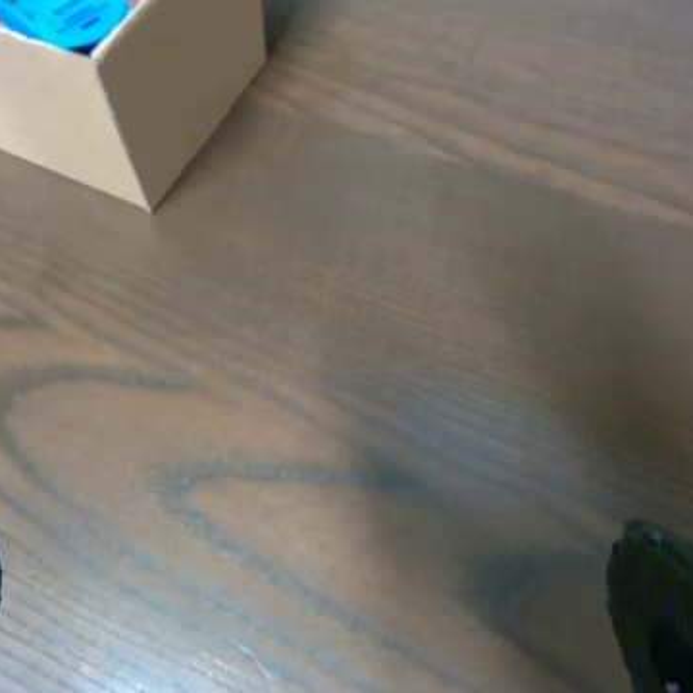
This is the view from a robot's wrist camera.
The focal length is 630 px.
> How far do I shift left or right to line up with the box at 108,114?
Looks like 0.086 metres to the left.
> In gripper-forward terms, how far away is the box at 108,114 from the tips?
0.223 metres from the fingertips.
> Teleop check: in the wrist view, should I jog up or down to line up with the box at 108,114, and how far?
0.049 metres up in the wrist view.
